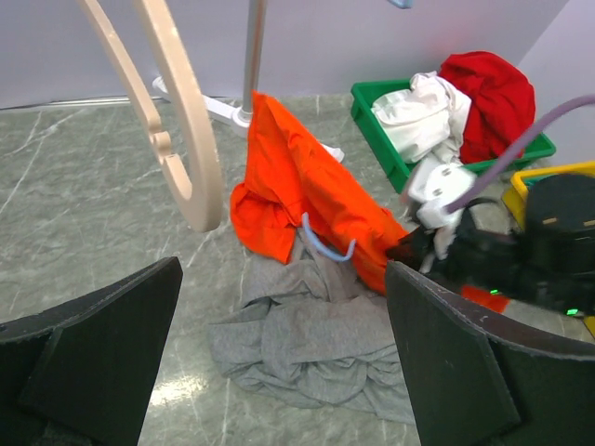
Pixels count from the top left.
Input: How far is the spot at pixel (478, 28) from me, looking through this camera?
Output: 74.5 cm.
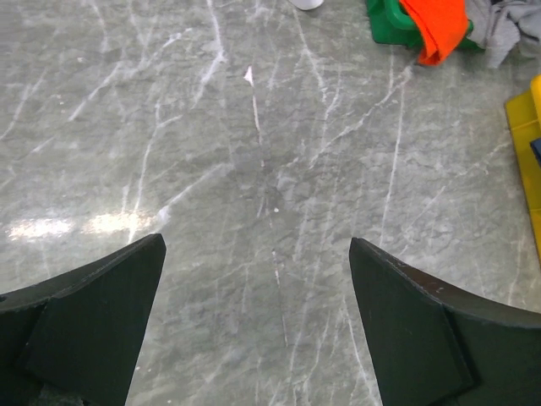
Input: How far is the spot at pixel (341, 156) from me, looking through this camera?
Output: 41.0 cm.
